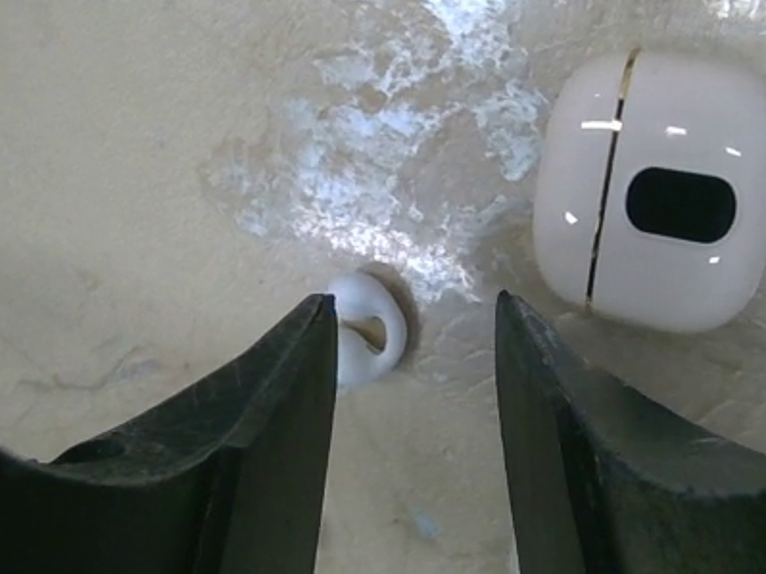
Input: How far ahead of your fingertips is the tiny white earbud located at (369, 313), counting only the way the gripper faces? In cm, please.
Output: Close to 2.1 centimetres.
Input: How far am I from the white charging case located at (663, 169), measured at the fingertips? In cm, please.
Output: The fingertips are 5.4 centimetres from the white charging case located at (663, 169).
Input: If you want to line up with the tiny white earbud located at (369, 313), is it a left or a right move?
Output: It's left for the tiny white earbud located at (369, 313).
